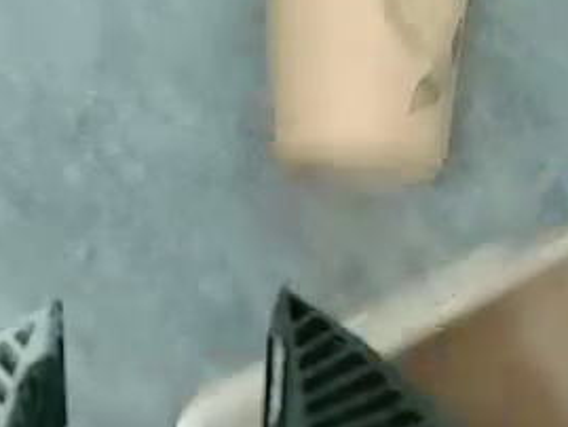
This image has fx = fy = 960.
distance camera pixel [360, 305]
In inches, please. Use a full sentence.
In this image, the depth of pixel [360, 305] is roughly 13.3 inches.
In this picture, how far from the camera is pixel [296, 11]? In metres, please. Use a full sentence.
The distance from the camera to pixel [296, 11] is 0.285 metres.
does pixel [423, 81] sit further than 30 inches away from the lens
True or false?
false
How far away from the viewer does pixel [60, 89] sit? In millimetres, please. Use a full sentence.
Seen from the camera, pixel [60, 89] lies at a depth of 309 millimetres.
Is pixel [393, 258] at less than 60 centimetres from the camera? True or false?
true
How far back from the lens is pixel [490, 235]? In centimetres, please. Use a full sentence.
The camera is separated from pixel [490, 235] by 35.3 centimetres.
